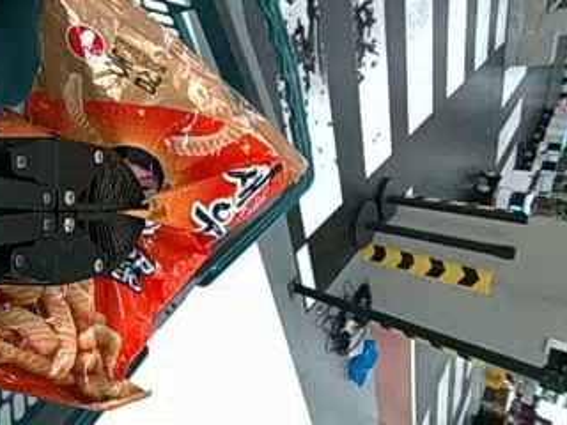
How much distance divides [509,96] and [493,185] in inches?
69.91

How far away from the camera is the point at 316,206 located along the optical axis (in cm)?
210.5

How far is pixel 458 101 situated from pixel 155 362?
13.775 feet

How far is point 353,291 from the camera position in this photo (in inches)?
104.97

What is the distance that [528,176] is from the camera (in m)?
5.240

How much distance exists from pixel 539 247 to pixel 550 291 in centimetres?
38.3

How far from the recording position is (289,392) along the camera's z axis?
69.5 centimetres

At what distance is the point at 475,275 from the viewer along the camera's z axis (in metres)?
2.274

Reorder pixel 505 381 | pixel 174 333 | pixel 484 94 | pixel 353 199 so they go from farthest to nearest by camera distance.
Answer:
pixel 505 381 → pixel 484 94 → pixel 353 199 → pixel 174 333

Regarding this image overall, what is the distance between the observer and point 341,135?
2.183 metres

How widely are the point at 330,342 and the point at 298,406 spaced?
1876 mm

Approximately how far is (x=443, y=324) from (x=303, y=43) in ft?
6.438

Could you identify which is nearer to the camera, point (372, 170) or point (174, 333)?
point (174, 333)

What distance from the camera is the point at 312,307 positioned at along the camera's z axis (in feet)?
7.414

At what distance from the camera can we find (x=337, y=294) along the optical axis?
8.172 feet

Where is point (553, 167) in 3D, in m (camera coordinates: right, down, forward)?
(5.568, -0.934, 8.126)

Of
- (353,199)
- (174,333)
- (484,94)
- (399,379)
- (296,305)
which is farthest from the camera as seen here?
(484,94)

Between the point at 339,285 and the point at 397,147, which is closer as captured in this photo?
the point at 339,285

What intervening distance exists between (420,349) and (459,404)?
14.001 ft

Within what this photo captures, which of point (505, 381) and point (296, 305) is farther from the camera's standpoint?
point (505, 381)

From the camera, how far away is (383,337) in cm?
342.9

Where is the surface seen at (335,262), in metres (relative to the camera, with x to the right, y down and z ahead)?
(0.320, 0.314, 2.404)

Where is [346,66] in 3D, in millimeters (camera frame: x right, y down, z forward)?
(339, -794, 2095)
